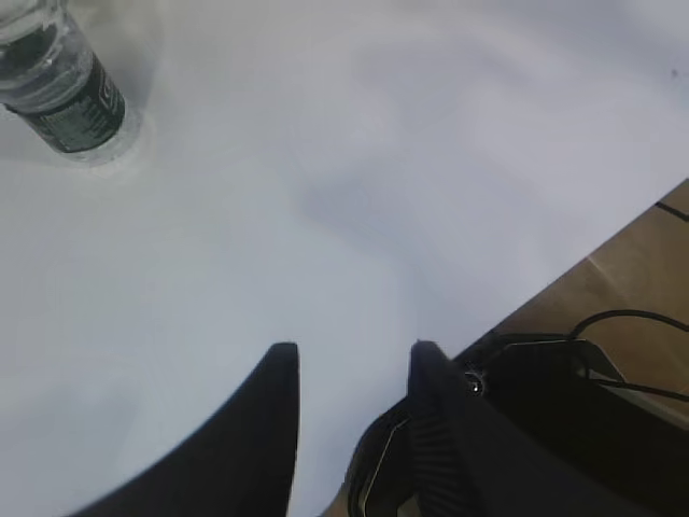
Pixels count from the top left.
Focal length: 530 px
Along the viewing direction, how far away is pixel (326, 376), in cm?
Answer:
About 35.4 cm from the camera.
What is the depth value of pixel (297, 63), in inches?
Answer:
Looks like 16.5 in.
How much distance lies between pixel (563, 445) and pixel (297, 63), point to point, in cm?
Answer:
My estimate is 53.7 cm.
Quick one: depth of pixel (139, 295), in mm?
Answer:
It's 364 mm away.
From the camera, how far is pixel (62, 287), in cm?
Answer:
About 36.3 cm from the camera.
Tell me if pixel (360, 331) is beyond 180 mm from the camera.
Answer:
Yes.
